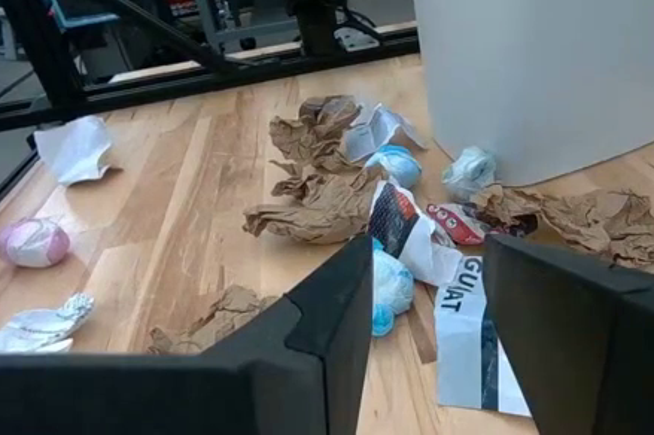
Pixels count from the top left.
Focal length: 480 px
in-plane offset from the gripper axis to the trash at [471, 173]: right by 0.056 metres; down by 0.074 metres
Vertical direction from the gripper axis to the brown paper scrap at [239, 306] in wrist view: down
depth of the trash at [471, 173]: 0.363 metres
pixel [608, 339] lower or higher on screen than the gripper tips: lower
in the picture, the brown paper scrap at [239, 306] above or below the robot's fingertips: below
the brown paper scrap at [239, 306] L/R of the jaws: left
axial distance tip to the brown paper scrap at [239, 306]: 0.171 metres
